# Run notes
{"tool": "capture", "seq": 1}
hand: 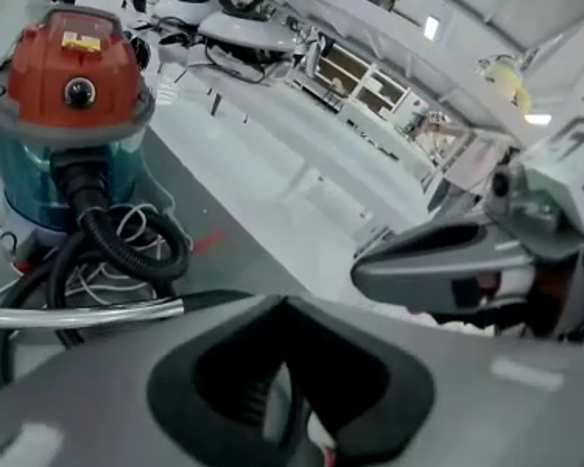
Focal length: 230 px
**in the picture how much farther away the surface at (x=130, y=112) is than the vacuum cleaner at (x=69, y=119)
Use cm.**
7.9 cm behind.

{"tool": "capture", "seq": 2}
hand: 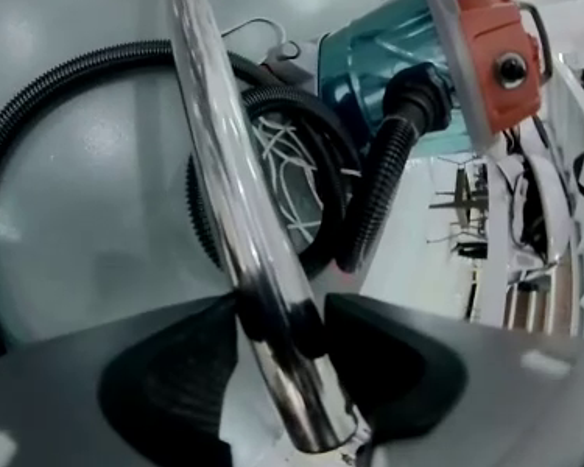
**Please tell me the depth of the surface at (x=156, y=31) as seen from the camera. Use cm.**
About 24.7 cm.

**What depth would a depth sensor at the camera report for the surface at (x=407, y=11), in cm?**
Close to 22.0 cm.

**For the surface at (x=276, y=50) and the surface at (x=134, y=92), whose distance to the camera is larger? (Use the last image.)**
Looks like the surface at (x=276, y=50).

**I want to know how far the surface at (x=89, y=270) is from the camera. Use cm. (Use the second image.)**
It's about 25.3 cm away.

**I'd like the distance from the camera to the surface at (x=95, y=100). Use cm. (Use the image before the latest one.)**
Close to 22.6 cm.

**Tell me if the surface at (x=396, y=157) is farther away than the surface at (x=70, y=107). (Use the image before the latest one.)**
yes

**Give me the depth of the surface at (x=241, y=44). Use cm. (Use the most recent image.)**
The camera is 34.8 cm from the surface at (x=241, y=44).

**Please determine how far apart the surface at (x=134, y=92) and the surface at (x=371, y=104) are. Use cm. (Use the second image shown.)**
Looks like 35.5 cm.

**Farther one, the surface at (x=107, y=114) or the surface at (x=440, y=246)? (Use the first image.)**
The surface at (x=107, y=114) is further away.

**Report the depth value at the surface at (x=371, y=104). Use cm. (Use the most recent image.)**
Its depth is about 31.2 cm.

